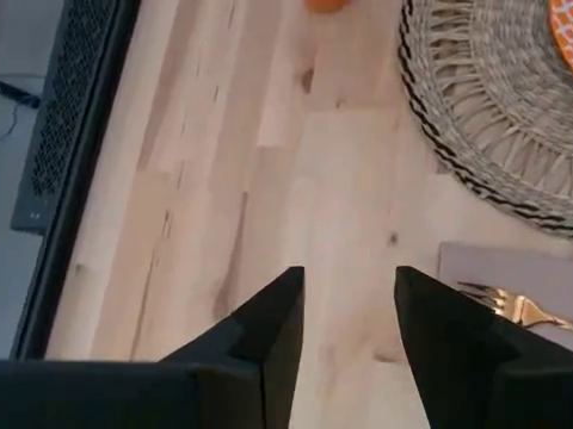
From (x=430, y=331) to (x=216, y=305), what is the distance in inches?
11.54

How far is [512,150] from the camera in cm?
29.8

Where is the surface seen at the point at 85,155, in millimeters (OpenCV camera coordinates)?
(-214, -63, 429)

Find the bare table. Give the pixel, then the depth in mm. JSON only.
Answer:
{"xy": [232, 179], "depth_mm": 379}

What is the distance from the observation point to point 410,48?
1.143 ft

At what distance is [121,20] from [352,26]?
0.271 meters

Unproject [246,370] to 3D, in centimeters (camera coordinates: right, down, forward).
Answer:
(-0.6, 2.2, 5.6)

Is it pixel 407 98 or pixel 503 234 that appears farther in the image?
pixel 407 98

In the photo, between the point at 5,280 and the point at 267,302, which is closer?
the point at 267,302

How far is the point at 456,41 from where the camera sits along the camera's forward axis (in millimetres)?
335

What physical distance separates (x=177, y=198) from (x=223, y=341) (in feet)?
1.130

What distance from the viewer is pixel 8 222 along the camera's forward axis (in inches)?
65.13

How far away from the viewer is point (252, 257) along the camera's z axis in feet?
1.158

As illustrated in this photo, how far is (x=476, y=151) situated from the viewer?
0.308 meters

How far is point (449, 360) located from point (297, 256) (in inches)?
10.58

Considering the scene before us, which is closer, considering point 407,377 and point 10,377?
point 10,377

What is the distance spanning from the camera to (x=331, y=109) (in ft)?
1.194

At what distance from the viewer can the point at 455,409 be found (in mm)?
71
